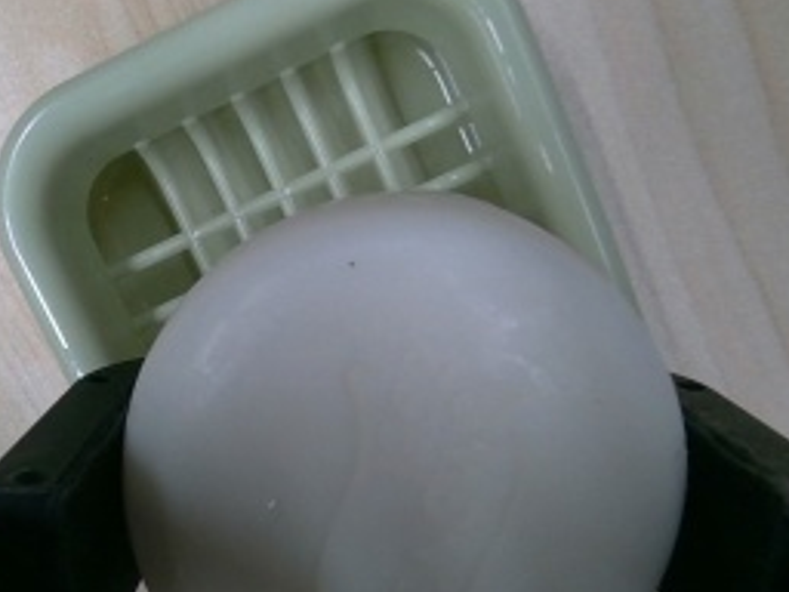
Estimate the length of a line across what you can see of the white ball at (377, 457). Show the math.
Physical size ≈ 6.1 cm
Opposite edges: (127, 457), (682, 457)
Size in pixels = 682 - 127 = 555 px
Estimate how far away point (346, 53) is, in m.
0.108
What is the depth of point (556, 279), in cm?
6.8
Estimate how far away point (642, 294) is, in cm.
13.1
